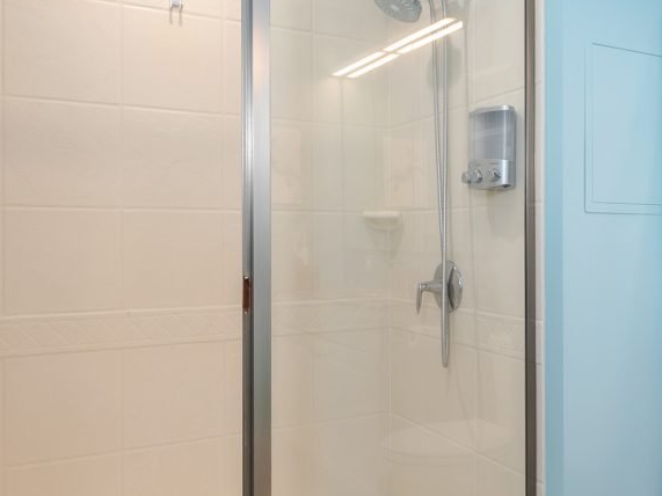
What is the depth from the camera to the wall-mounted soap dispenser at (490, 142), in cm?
178.3
